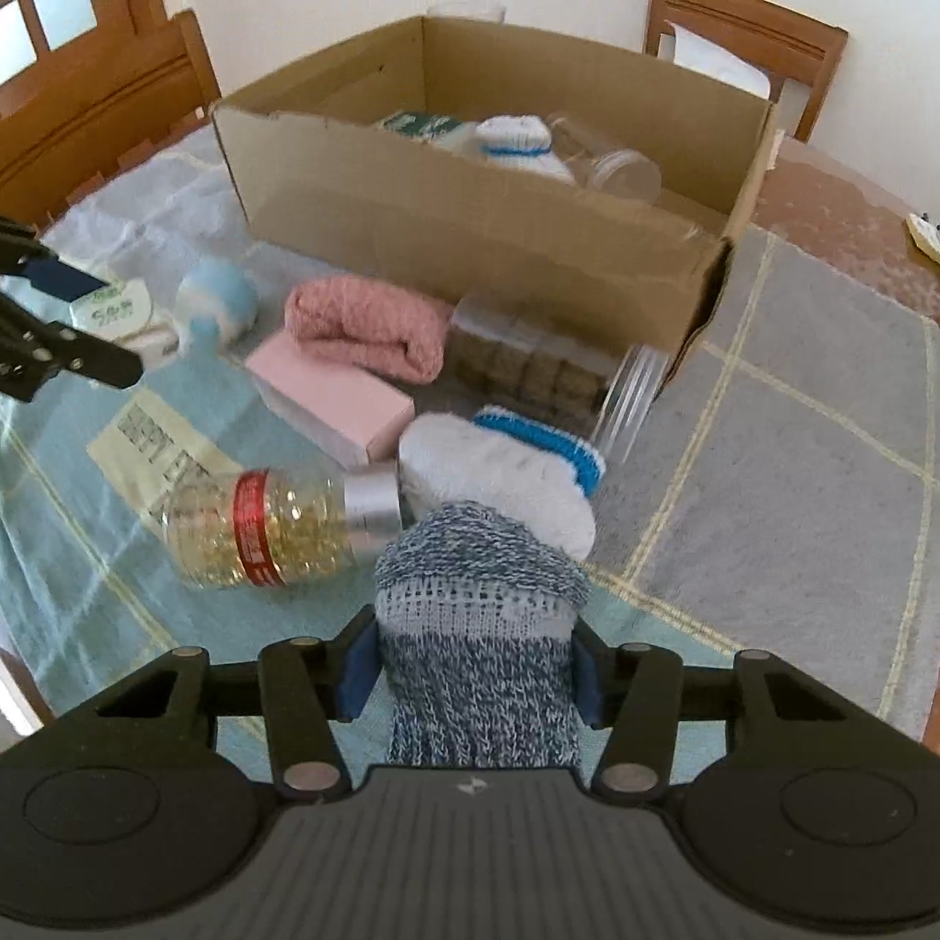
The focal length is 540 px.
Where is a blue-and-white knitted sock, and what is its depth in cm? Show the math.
Position in the image: (480, 605)
Edges: (380, 635), (570, 635)
Size in the image = 570 - 380 = 190 px
Real size: about 4.1 cm
Depth = focal length * real size / size in the image = 540 * 4.1 / 190 = 11.7 cm
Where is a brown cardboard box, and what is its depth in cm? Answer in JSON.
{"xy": [343, 191], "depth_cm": 22.7}
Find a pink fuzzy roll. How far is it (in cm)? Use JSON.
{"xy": [372, 325], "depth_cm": 19.2}
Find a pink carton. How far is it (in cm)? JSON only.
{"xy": [355, 416], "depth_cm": 19.8}
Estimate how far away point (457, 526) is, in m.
0.124
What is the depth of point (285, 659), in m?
0.088
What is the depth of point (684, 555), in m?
0.210
